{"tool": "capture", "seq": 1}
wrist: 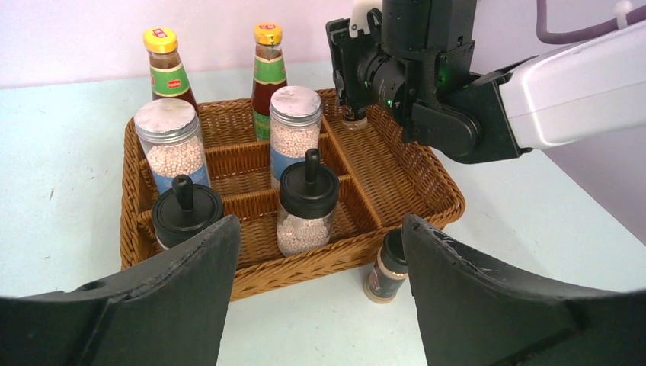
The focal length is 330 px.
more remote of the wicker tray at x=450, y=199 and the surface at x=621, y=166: The surface at x=621, y=166.
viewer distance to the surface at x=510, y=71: 9.0 in.
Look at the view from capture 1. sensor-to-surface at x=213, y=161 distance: 17.4 in.
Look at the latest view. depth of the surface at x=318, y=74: 27.3 in.
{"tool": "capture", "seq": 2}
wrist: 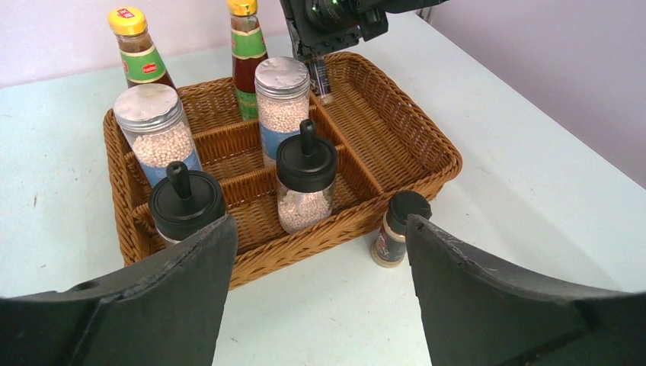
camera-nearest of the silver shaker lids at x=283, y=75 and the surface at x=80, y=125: The silver shaker lids at x=283, y=75.
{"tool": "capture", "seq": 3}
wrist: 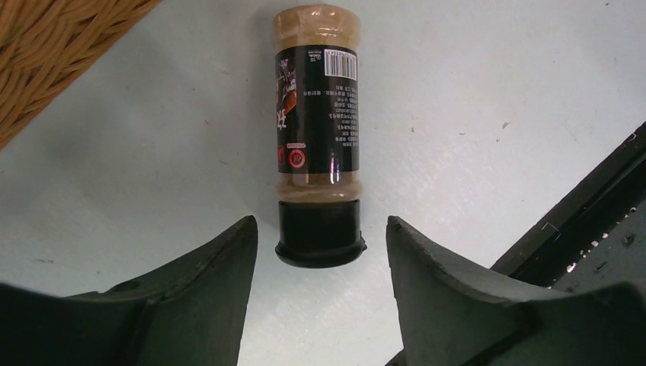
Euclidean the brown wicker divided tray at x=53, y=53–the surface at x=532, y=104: 8.9 in.
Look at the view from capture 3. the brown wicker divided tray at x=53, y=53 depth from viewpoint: 5.1 in.
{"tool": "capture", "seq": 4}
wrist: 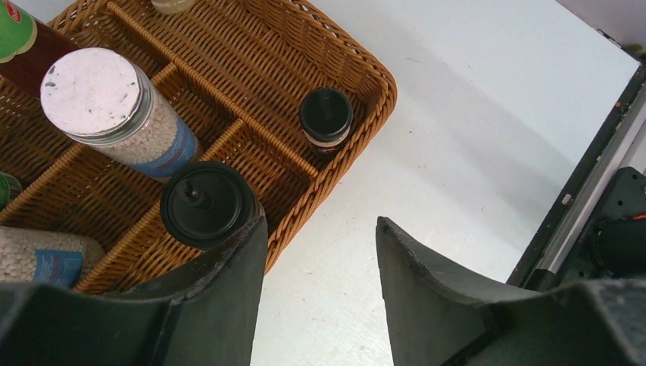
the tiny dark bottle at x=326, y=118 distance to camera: 9.7 in.
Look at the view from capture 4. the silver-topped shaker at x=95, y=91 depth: 7.5 in.
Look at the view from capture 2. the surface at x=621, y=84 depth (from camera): 20.8 in.
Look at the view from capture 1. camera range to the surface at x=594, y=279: 17.1 in.
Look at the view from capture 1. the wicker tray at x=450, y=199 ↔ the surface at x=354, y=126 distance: 7.0 in.
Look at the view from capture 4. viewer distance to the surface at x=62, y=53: 9.3 in.
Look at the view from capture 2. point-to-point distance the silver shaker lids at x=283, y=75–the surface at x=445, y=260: 11.3 in.
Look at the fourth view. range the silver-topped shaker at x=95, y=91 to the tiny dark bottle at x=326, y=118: 5.8 in.
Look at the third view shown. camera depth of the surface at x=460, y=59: 6.7 in.
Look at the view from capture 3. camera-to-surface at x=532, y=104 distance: 7.0 in.
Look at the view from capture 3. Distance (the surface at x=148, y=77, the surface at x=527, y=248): 8.8 in.
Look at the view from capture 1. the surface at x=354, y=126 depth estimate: 19.7 in.
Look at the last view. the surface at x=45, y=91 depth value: 7.4 in.
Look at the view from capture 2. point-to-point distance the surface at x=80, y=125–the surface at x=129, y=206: 9.8 in.
